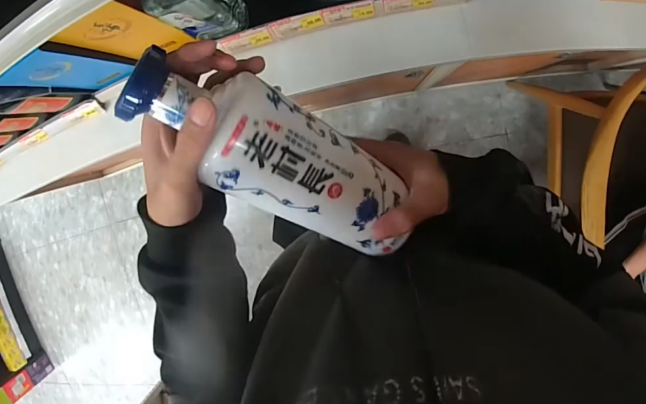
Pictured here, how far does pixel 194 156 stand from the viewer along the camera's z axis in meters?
0.237

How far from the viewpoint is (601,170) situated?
61.0 cm

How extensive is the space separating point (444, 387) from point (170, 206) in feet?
0.673

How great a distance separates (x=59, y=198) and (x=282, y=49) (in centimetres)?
155.0

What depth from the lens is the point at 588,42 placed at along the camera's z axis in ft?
1.605

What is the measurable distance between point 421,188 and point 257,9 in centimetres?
34.8

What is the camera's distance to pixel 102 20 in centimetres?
35.9

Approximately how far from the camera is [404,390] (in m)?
0.210

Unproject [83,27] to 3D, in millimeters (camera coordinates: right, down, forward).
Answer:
(-259, -197, 353)

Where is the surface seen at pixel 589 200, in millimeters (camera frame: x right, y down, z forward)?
(487, -15, 624)

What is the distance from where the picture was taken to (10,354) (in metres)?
1.514

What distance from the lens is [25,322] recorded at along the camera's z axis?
167.8 cm

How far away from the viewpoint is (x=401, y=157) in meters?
0.331

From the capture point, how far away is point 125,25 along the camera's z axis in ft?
1.288

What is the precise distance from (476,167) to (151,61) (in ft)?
0.932

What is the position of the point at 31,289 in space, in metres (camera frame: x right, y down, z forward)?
(-1.559, 0.416, 1.695)
